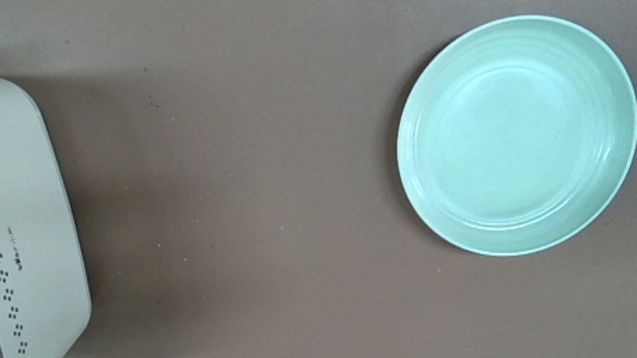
How far off is the pale mint-green plate seen at (517, 134) from whoever took this picture?
1: 266mm
2: 467mm
Answer: 2
How wide must the gripper open to fit around the pale mint-green plate seen at (517, 134)?
1: 32mm
2: 58mm
3: 108mm
4: 200mm
Answer: 4
